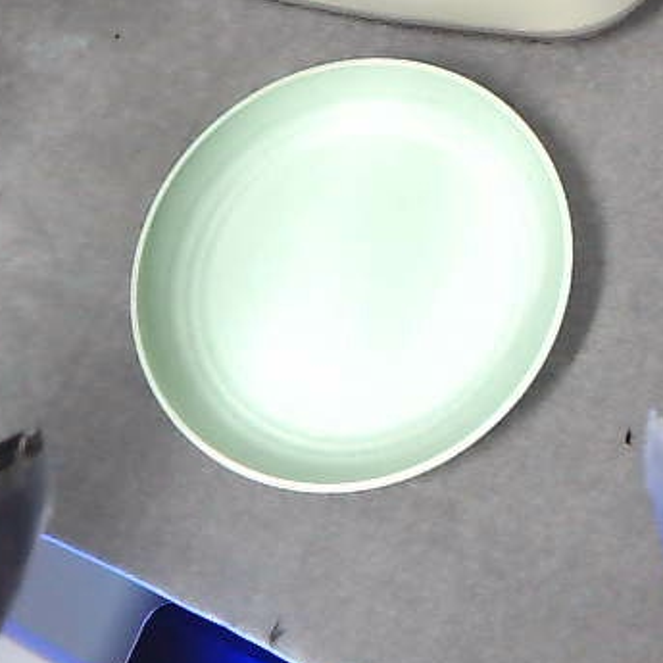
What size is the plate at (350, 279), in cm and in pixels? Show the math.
True size ≈ 19.8 cm
Edges: (190, 437), (514, 112)
Size in the image = √((514 − 190)² + (437 − 112)²) = 459 px
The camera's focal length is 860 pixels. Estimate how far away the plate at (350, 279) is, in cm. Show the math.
Depth = focal length × true size / size in the image = 860 × 19.8 / 459 = 37.1 cm
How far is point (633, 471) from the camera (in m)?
0.338
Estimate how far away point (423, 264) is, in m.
0.386
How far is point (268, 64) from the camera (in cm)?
45.0
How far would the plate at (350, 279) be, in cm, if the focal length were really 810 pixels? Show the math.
Depth = focal length × true size / size in the image = 810 × 19.8 / 459 = 34.9 cm
